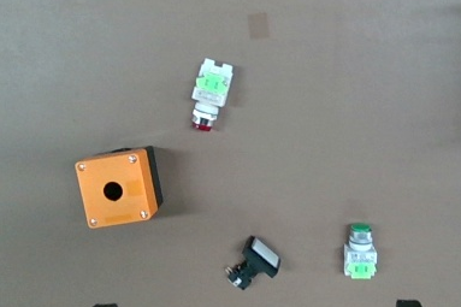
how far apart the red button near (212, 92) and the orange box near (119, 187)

6.0 in.

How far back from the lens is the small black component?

22.4 in.

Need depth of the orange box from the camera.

20.9 in.

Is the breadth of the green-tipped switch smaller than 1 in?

No.

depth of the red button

21.4 in.

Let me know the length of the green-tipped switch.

2.7 in.

